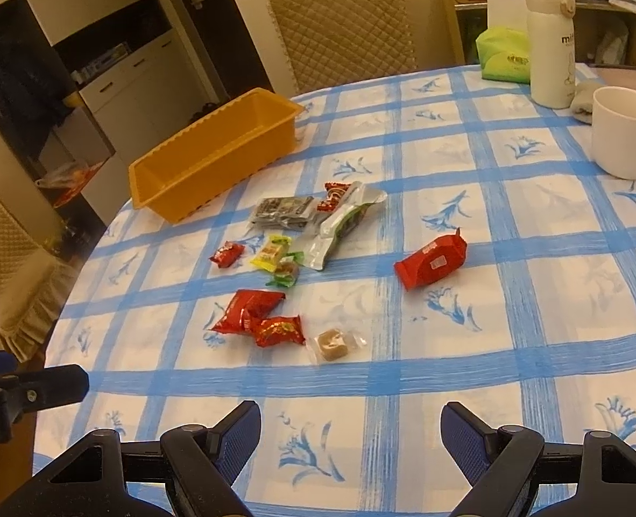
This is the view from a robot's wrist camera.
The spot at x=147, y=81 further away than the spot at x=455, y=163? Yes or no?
yes
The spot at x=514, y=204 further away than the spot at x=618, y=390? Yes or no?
yes
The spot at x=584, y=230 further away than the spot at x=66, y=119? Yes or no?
no
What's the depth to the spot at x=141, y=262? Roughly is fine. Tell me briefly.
54 cm from the camera.
